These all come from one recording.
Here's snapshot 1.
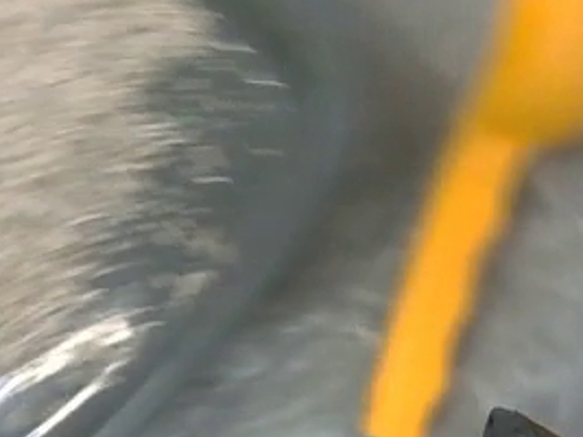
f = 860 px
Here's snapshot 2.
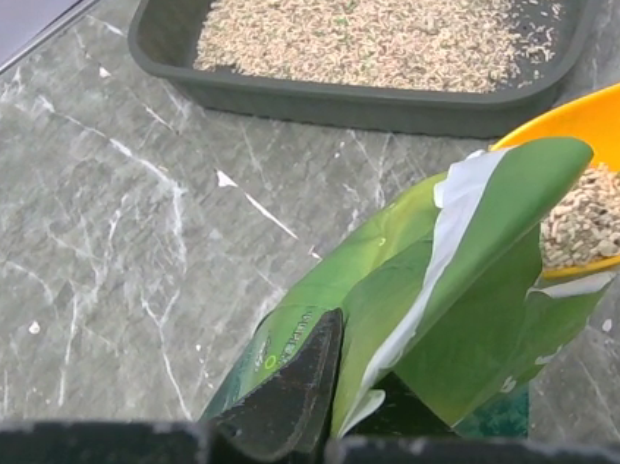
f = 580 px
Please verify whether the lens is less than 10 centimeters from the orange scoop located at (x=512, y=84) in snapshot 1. Nope.
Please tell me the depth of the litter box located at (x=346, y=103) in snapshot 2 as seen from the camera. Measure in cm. Approx. 41.2 centimeters.
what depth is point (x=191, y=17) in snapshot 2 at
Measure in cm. Approx. 54.0 centimeters.
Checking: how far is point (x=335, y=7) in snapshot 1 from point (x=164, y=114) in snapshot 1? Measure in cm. Approx. 7.8 centimeters.
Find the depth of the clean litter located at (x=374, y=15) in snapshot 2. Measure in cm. Approx. 49.1 centimeters.
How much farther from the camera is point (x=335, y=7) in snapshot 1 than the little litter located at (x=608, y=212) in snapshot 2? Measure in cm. 15.9 centimeters.
